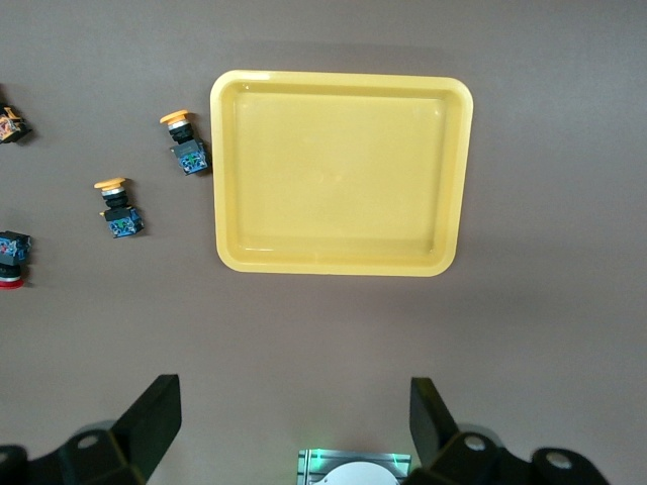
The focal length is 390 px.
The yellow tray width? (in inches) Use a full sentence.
Edge to edge, the yellow tray spans 13.2 inches.
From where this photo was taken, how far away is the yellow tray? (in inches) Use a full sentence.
The photo places the yellow tray at a depth of 21.4 inches.
